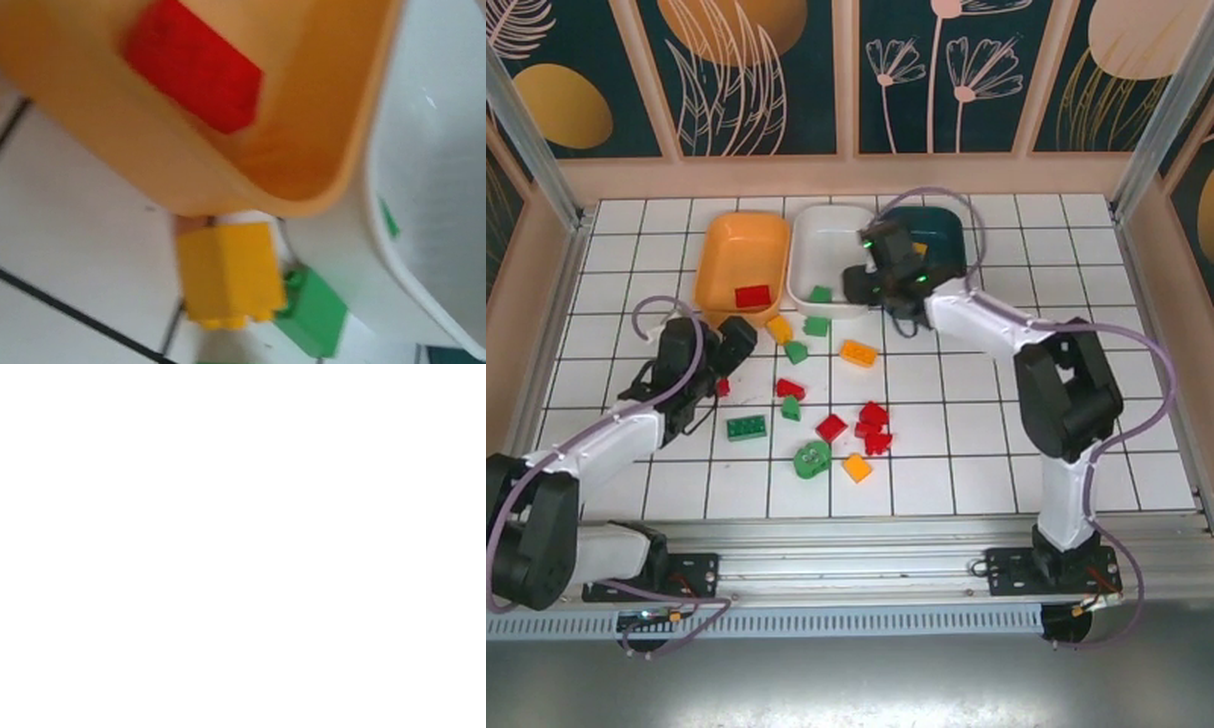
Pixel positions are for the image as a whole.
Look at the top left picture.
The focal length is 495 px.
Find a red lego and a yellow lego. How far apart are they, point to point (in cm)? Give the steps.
Red lego: at (191, 62), depth ≈ 21.4 cm
Yellow lego: at (226, 275), depth ≈ 19.8 cm
Gap across the image ≈ 9.2 cm
Depth gap = 21.4 - 19.8 = 1.6 cm
Straight-line distance = sqrt(gap across the image^2 + depth gap^2) = sqrt(9.2^2 + 1.6^2) = 9.3 cm
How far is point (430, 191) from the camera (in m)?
0.376
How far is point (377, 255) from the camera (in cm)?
22.1
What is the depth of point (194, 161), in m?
0.160
